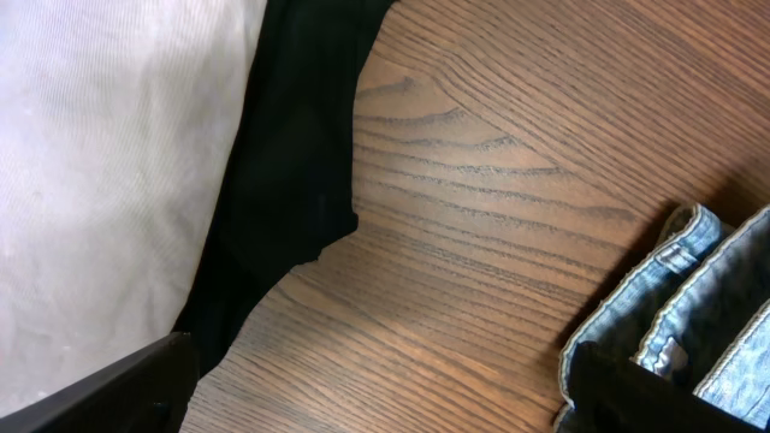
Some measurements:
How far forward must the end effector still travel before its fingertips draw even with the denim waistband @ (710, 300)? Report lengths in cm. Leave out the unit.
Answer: 8.9
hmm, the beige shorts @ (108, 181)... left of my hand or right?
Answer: left
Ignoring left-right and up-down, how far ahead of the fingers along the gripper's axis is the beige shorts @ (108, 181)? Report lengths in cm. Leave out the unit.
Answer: 7.1
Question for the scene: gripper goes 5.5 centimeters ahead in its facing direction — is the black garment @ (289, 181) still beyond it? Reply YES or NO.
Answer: YES
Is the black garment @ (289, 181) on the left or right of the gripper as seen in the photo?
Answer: left
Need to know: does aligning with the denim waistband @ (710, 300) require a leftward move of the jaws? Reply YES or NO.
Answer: NO
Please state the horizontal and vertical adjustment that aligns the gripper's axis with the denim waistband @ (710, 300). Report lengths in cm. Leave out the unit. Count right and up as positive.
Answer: (16.7, -5.3)
